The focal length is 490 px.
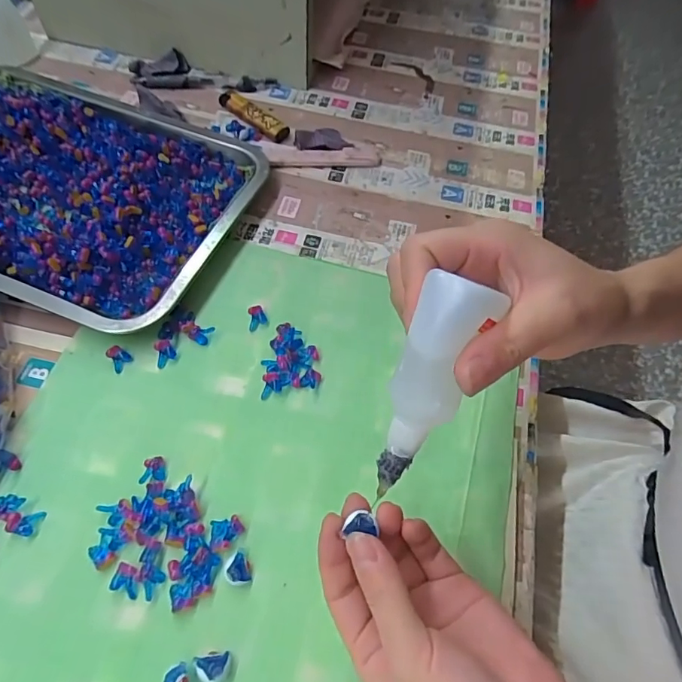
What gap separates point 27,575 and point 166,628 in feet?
0.271

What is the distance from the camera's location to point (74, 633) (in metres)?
0.250

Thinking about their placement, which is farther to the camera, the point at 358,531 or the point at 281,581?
the point at 281,581

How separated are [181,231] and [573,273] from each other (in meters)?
0.291

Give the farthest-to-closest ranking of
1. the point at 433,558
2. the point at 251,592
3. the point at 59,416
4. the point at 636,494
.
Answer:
the point at 636,494, the point at 59,416, the point at 251,592, the point at 433,558

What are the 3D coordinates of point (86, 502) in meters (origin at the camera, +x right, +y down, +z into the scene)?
(-0.147, 0.093, 0.281)

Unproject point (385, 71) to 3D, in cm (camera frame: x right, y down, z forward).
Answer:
(4.9, -29.7, 53.7)

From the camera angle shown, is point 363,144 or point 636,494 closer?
point 636,494

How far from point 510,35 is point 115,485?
642mm

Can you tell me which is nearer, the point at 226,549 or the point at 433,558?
the point at 433,558

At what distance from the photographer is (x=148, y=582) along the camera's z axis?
10.26 inches

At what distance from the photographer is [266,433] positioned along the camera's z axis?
0.308 metres

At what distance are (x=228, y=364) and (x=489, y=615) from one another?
0.701 ft

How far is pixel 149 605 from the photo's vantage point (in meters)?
0.256

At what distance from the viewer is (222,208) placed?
39.6cm

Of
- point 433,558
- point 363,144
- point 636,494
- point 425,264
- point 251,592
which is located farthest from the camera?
point 363,144

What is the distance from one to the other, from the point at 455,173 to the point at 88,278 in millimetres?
328

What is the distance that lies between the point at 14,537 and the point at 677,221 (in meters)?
1.835

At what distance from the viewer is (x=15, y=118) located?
0.425m

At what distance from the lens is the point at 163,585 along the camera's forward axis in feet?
0.854

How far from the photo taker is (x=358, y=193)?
1.419 ft

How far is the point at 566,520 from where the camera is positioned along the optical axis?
0.361m

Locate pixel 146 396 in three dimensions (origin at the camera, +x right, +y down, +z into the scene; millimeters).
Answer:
(-127, 36, 317)
